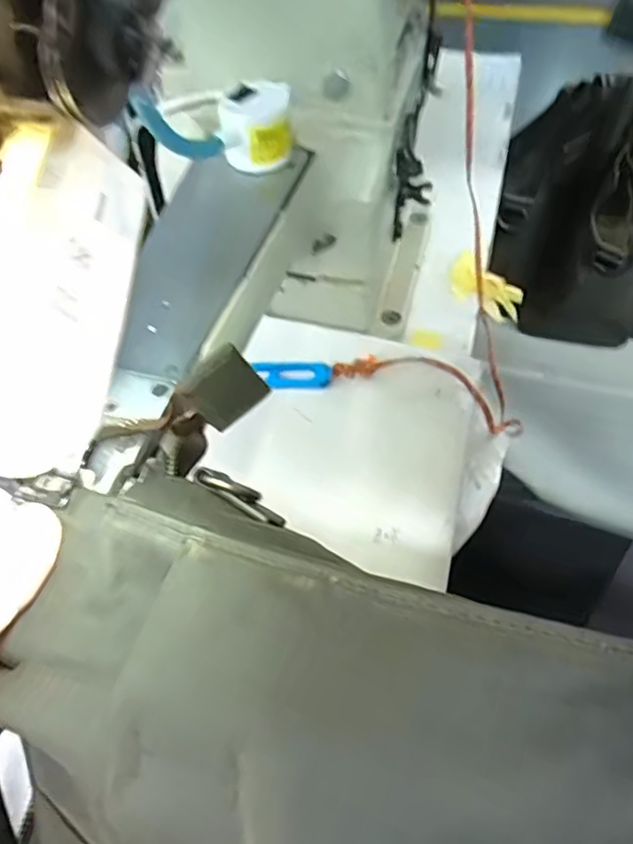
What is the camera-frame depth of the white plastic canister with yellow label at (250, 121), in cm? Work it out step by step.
Opposite edges: (254, 82), (255, 174)
True size across the view: about 4.7 cm
Size in the image = sqrt((255 - 254)^2 + (174 - 82)^2) = 92 px
Focal length: about 610 px
Depth = focal length * true size / size in the image = 610 * 4.7 / 92 = 31.2 cm
